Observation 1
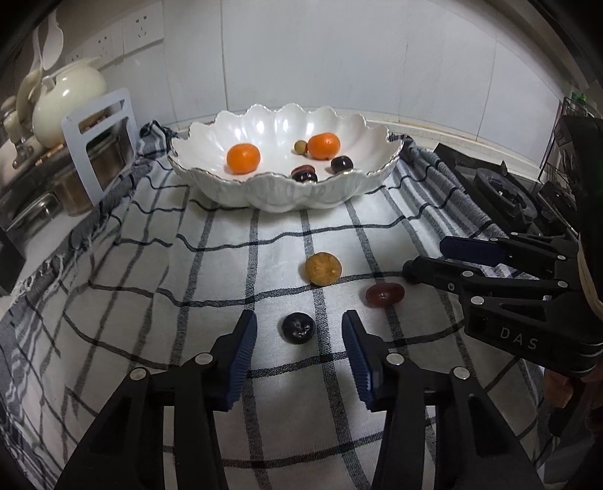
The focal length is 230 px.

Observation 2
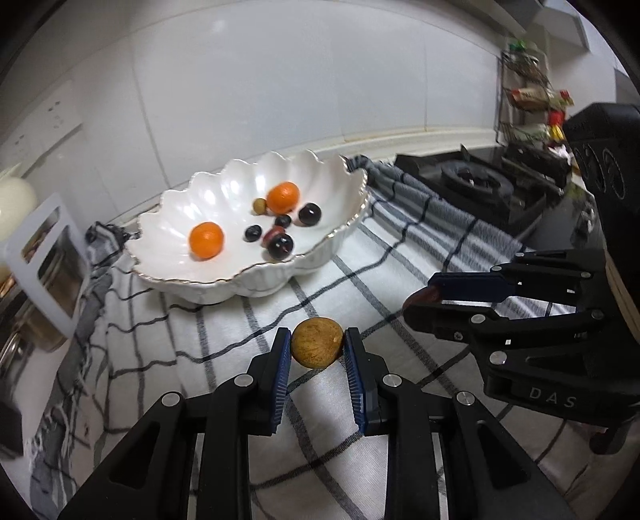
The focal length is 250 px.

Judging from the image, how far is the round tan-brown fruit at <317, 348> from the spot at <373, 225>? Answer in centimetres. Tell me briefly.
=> About 22.4 centimetres.
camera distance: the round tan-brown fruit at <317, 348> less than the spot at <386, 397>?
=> No
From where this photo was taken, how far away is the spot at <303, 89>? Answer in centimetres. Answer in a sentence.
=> It's roughly 34.0 centimetres from the lens.
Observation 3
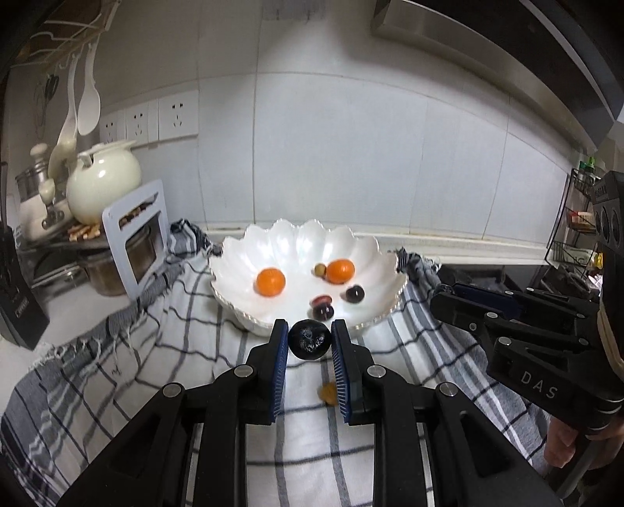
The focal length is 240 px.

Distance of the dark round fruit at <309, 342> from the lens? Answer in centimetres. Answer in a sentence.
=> That's 11.6 centimetres.
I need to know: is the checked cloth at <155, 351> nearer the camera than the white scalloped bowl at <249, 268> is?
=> Yes
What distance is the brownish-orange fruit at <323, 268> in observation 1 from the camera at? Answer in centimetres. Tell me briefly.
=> 16.9 centimetres from the camera.
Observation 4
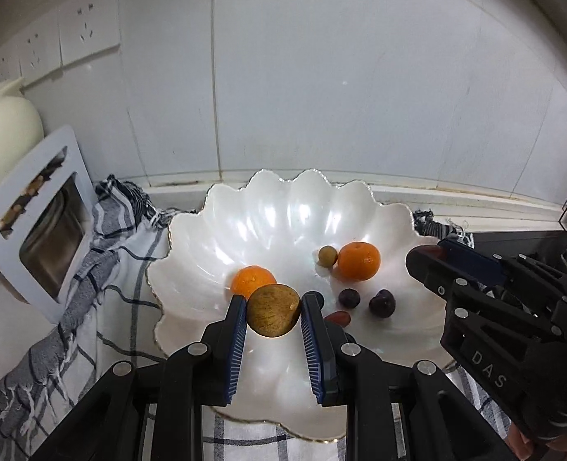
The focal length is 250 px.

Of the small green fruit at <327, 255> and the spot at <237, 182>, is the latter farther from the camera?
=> Yes
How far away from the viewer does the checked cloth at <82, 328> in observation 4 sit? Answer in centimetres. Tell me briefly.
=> Around 19.1 centimetres.
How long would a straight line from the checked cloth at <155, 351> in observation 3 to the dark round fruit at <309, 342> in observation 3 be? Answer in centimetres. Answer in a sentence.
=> The distance is about 25.5 centimetres.
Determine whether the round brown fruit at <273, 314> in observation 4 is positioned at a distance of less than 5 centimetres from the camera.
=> No
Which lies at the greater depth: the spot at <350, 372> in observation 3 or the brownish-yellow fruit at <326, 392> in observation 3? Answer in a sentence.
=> It would be the brownish-yellow fruit at <326, 392> in observation 3.
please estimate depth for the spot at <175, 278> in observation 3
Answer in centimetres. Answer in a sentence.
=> That's 36.9 centimetres.
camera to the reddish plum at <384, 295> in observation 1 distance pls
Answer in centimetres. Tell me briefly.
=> About 16.2 centimetres from the camera.
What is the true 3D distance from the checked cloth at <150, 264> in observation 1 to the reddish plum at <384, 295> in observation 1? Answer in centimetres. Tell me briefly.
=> Estimated: 21.1 centimetres.
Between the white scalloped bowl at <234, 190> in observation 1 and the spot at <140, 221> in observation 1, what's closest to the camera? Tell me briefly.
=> Going with the white scalloped bowl at <234, 190> in observation 1.
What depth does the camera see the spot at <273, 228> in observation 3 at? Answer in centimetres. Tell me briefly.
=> Somewhere near 44.2 centimetres.
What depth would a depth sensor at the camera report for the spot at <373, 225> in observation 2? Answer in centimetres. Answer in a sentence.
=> It's 29.9 centimetres away.
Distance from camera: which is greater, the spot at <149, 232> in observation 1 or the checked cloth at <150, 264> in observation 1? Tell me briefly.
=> The spot at <149, 232> in observation 1.
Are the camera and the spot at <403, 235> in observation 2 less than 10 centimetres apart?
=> No
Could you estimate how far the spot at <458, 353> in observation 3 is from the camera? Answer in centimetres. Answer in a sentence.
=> It's about 25.8 centimetres away.
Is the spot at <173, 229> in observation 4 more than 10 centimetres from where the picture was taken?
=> Yes
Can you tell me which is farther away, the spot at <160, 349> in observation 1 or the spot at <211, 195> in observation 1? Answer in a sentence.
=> The spot at <211, 195> in observation 1 is further.
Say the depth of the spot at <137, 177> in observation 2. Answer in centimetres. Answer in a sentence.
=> I'd estimate 29.8 centimetres.
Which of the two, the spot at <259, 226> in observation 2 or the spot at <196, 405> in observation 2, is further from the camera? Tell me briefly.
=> The spot at <259, 226> in observation 2, I'd say.
